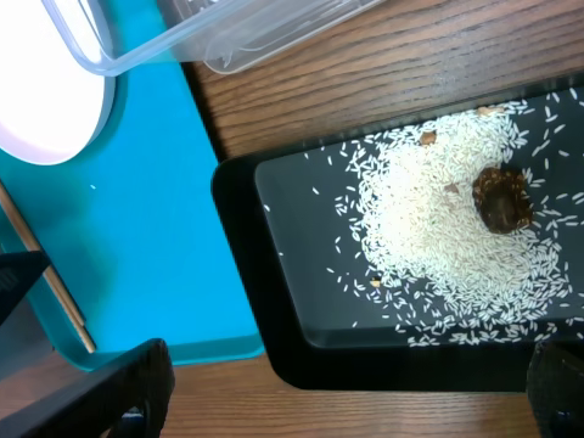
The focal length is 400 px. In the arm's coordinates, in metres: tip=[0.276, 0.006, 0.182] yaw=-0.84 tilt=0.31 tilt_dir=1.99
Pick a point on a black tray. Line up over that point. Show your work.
Black tray: pixel (329, 357)
Where the gripper would land: (431, 182)
Gap right in the picture ≈ -0.073 m
Gap up in the picture ≈ -0.158 m
Picture right, in the arm's axes = (cos(yaw), sin(yaw)) = (cos(-0.84), sin(-0.84)) = (0.667, -0.745)
Picture up, in the arm's axes = (-sin(yaw), cos(yaw)) = (0.745, 0.667)
Move = gap right · picture right + gap up · picture up = -0.073 · (0.667, -0.745) + (-0.158) · (0.745, 0.667) = (-0.166, -0.051) m
Goal = tip + move = (0.276, 0.006) + (-0.166, -0.051) = (0.110, -0.045) m
Distance to move = √((-0.166)² + (-0.051)²) = 0.174 m
Lined up already (within 0.02 m)? 0.174 ≥ 0.02, so no
